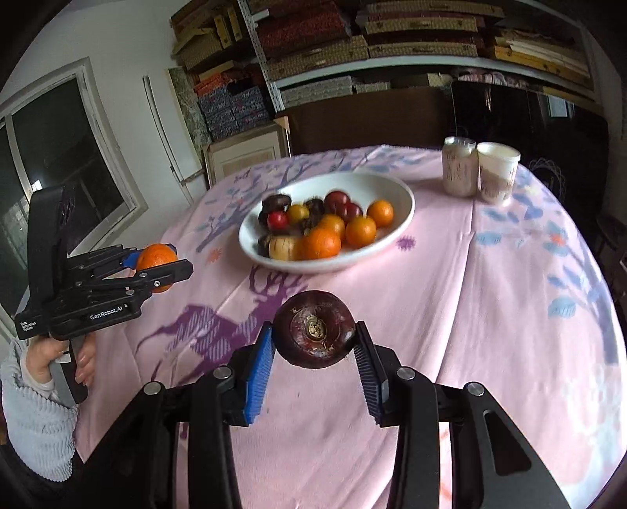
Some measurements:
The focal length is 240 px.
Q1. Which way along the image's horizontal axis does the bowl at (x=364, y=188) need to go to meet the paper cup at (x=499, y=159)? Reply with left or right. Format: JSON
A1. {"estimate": "right"}

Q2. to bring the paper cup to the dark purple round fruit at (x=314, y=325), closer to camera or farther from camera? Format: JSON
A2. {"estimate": "closer"}

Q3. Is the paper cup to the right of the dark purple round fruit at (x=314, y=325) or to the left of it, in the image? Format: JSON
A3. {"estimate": "right"}

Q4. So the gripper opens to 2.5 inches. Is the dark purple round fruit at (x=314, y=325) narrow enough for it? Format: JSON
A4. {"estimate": true}

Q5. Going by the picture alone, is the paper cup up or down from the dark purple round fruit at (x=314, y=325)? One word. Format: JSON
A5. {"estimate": "up"}

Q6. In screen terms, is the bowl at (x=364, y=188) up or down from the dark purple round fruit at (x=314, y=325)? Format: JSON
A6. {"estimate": "up"}

